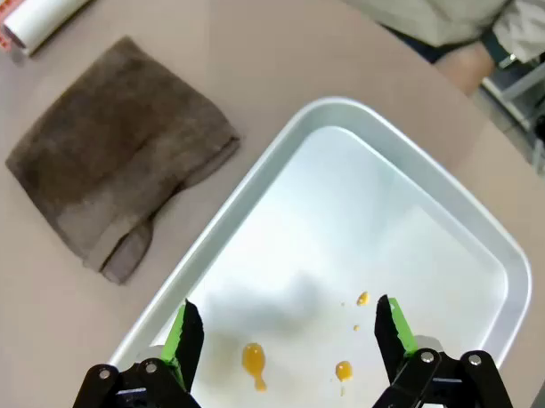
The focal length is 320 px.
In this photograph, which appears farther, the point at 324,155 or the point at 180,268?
the point at 324,155

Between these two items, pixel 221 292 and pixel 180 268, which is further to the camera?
pixel 221 292

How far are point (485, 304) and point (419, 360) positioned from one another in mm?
249

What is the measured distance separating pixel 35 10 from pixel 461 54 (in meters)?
0.503

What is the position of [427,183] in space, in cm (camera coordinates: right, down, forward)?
(14.0, -1.9, 27.1)

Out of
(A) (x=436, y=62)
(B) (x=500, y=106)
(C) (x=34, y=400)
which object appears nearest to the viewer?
(C) (x=34, y=400)

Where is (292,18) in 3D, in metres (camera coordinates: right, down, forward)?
(0.020, -0.190, 0.295)

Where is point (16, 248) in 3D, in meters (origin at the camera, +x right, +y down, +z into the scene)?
(-0.224, 0.038, 0.221)

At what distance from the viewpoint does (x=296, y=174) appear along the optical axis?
0.260 meters

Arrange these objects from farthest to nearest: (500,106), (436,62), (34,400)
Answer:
1. (500,106)
2. (436,62)
3. (34,400)

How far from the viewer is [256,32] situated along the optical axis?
0.939ft

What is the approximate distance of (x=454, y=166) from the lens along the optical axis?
0.935 ft

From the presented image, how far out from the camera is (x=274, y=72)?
0.279 m

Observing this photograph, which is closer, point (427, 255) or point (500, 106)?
point (427, 255)

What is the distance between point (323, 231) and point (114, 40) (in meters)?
0.270

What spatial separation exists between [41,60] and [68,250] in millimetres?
204

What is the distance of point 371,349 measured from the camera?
0.242 metres

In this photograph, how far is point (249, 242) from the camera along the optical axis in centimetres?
24.5

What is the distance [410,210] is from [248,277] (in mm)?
150

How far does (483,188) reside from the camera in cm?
28.6

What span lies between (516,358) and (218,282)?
326mm

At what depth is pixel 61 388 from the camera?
0.204 m

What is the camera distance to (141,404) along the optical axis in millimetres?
82
